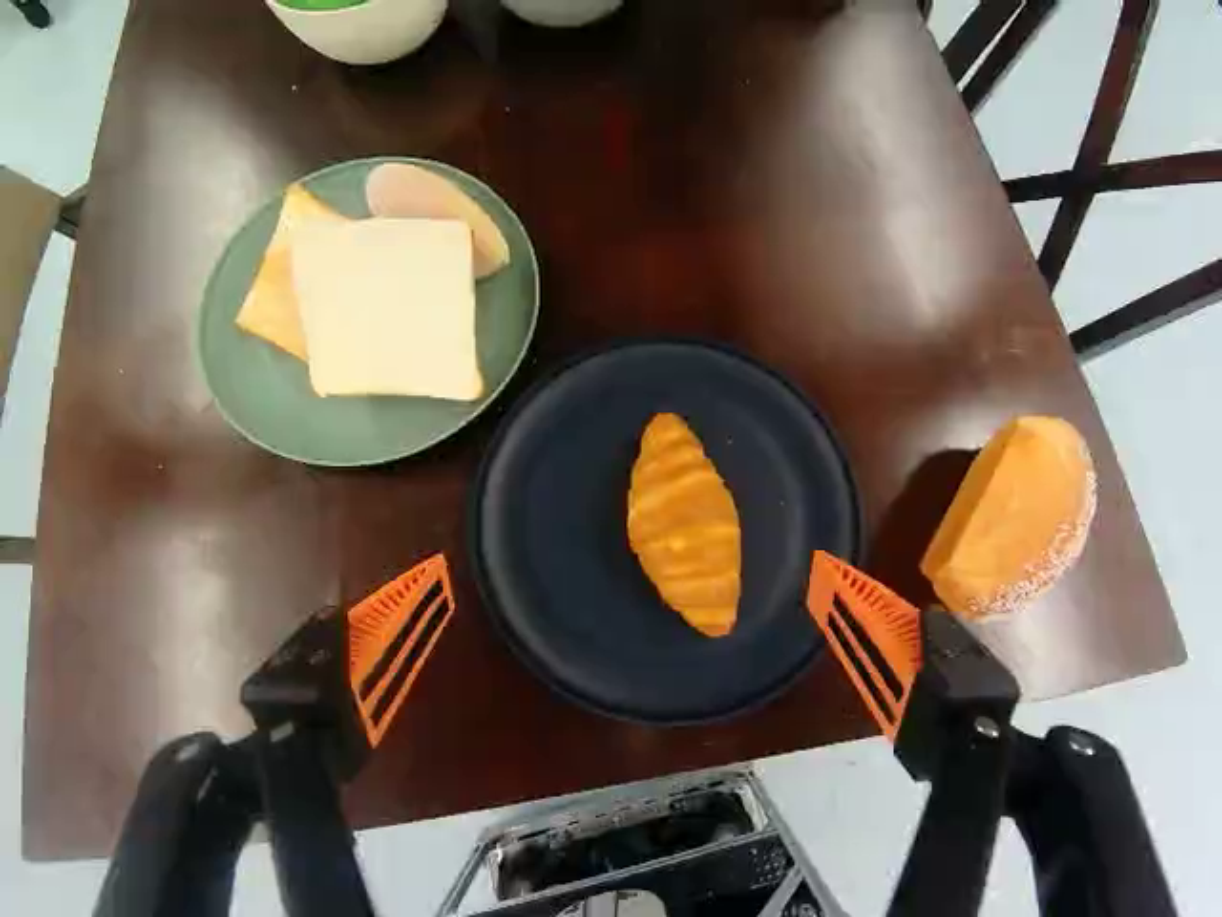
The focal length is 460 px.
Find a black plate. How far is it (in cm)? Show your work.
Pixel: (569, 600)
Endpoints: (591, 705), (731, 354)
Size in the image = √((731 - 591)² + (705 - 354)²) = 378 px
Physical size ≈ 25.2 cm
Depth = focal length · physical size / size in the image = 460 · 25.2 / 378 = 30.7 cm
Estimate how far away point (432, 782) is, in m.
0.281
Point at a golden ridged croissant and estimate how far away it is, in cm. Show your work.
Pixel: (684, 535)
Endpoints: (684, 423), (684, 618)
Size in the image = 618 - 423 = 195 px
Physical size ≈ 12.3 cm
Depth = focal length · physical size / size in the image = 460 · 12.3 / 195 = 29.0 cm
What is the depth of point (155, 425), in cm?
33.6
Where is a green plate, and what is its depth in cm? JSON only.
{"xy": [264, 396], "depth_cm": 33.3}
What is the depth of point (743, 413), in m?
0.327
